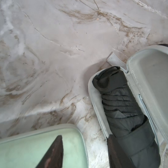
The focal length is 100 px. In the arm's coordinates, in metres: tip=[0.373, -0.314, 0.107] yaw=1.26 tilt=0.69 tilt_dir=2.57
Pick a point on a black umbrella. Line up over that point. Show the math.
Black umbrella: at (121, 107)
Spot straight below the gripper: (75, 121)
Error right in the picture ~ 0.068 m
Error up in the picture ~ 0.025 m
Picture right, in the arm's axes = (cos(yaw), sin(yaw)) = (cos(1.26), sin(1.26)) = (0.306, 0.952)
Picture up, in the arm's axes = (-sin(yaw), cos(yaw)) = (-0.952, 0.306)
Move = error right * picture right + error up * picture up = 0.068 * (0.306, 0.952) + 0.025 * (-0.952, 0.306) = (-0.003, 0.072) m
Target = tip + move = (0.373, -0.314) + (-0.003, 0.072) = (0.370, -0.242) m
Length of the move = sqrt((-0.003)**2 + 0.072**2) = 0.072 m
Lined up before the move (within 0.02 m)? 0.072 >= 0.02, so no
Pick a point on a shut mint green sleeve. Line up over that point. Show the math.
Shut mint green sleeve: at (12, 150)
Spot straight below the gripper: (75, 121)
Error right in the picture ~ -0.083 m
Error up in the picture ~ -0.022 m
Picture right, in the arm's axes = (cos(yaw), sin(yaw)) = (cos(1.26), sin(1.26)) = (0.306, 0.952)
Picture up, in the arm's axes = (-sin(yaw), cos(yaw)) = (-0.952, 0.306)
Move = error right * picture right + error up * picture up = -0.083 * (0.306, 0.952) + (-0.022) * (-0.952, 0.306) = (-0.004, -0.086) m
Target = tip + move = (0.373, -0.314) + (-0.004, -0.086) = (0.369, -0.400) m
Length of the move = sqrt((-0.004)**2 + (-0.086)**2) = 0.086 m
Lined up before the move (within 0.02 m)? 0.086 >= 0.02, so no
